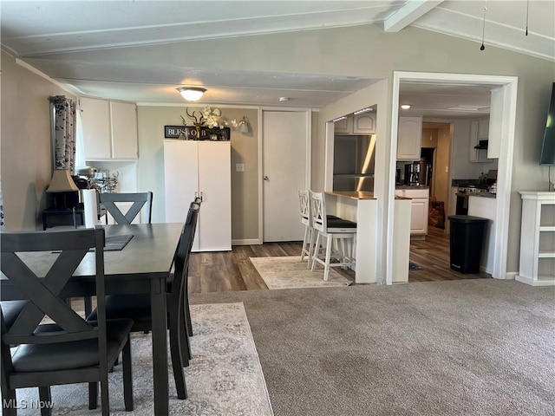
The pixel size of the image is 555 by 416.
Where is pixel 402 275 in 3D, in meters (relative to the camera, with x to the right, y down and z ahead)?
(1.34, 0.72, 4.01)

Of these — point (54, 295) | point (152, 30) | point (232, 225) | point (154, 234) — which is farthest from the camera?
point (232, 225)

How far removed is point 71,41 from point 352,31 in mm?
2450

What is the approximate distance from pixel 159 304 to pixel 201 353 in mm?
958

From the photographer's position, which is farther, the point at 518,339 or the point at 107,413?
the point at 518,339

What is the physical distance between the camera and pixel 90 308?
8.30ft

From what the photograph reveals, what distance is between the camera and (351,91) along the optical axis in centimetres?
443

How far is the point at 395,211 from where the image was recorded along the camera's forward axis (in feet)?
12.8

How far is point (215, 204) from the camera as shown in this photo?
5.36 metres

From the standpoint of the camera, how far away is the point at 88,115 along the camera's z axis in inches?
196

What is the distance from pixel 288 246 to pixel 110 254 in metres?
4.13

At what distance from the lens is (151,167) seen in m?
5.54

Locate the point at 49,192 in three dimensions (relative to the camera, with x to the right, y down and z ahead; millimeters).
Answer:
(-2178, -145, 3580)

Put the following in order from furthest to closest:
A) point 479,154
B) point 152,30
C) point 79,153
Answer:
point 479,154 → point 79,153 → point 152,30

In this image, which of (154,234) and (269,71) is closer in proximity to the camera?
(154,234)

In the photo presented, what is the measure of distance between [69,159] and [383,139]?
3.22 meters

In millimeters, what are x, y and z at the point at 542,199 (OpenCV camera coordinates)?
(2754, -86, 3891)

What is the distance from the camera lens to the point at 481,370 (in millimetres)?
2223

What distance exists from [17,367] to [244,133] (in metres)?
4.70

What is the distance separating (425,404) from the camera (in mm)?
1893

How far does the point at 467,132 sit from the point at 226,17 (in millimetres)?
5783

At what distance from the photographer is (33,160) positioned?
3.31 metres

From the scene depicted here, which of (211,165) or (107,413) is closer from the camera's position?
(107,413)
